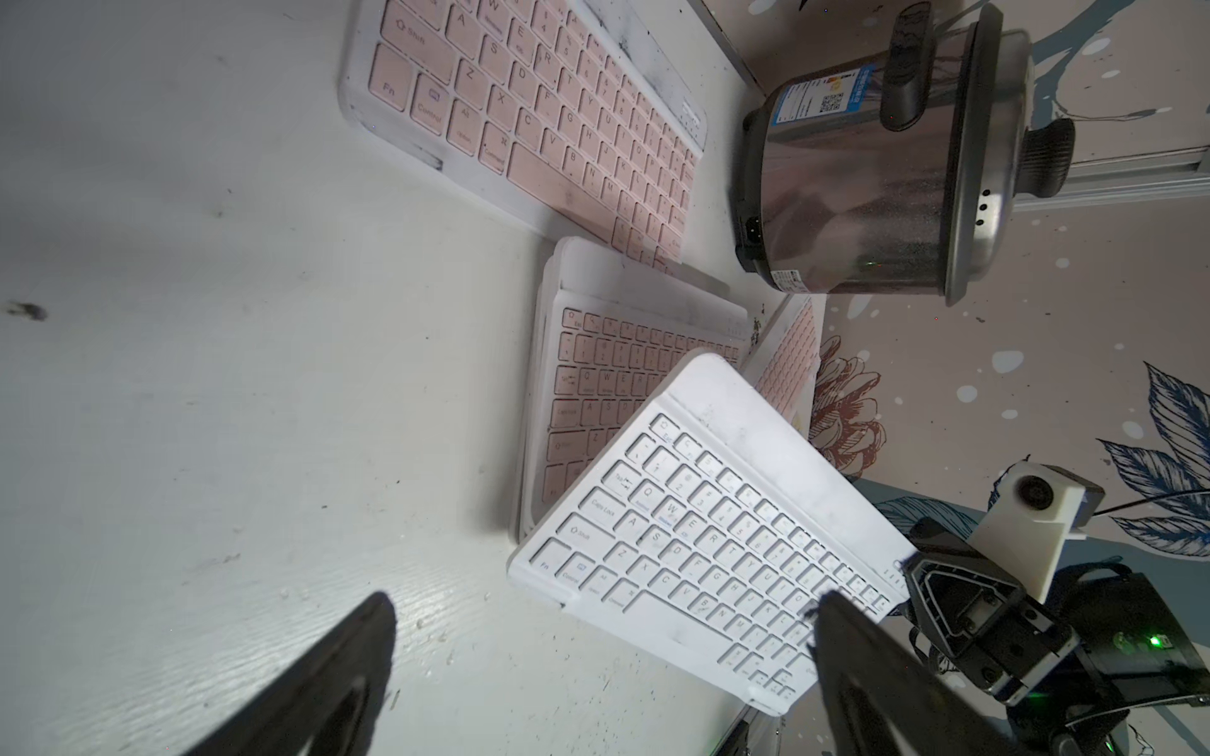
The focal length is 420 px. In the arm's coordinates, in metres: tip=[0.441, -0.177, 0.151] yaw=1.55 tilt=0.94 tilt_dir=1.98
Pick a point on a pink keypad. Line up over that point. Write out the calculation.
Pink keypad: pixel (622, 366)
Where the gripper would land: (357, 474)
Offset right in the image ≈ 0.147 m
Offset up in the image ≈ 0.031 m
Image right, in the arm's axes = (cos(yaw), sin(yaw)) = (cos(1.55), sin(1.55)) = (0.021, 1.000)
Image up, in the arm's axes = (-sin(yaw), cos(yaw)) = (-1.000, 0.021)
Move = offset right × image right + offset up × image up = 0.147 × (0.021, 1.000) + 0.031 × (-1.000, 0.021) = (-0.028, 0.148) m
Target = tip + move = (0.441, -0.177) + (-0.028, 0.148) = (0.413, -0.029) m
Length of the move = √((-0.028)² + 0.148²) = 0.151 m
Lined up before moving (within 0.02 m)? 0.151 ≥ 0.02, so no
